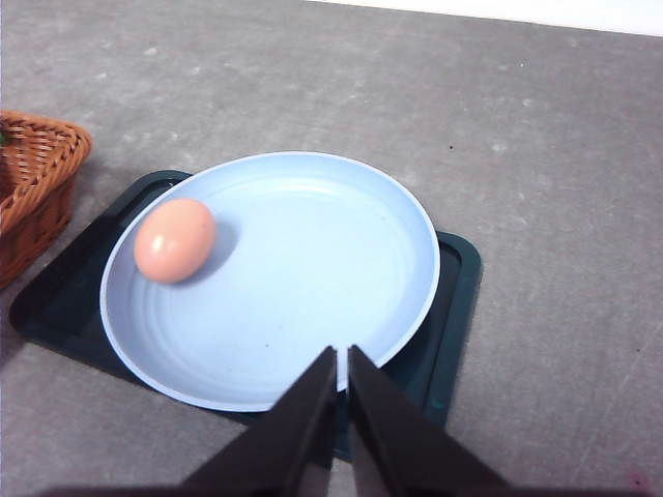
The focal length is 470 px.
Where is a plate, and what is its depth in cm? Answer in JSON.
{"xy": [323, 259], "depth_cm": 30.6}
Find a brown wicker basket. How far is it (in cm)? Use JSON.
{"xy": [49, 145], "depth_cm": 33.6}
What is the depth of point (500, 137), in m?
0.41
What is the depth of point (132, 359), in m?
0.24
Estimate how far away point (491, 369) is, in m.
0.26
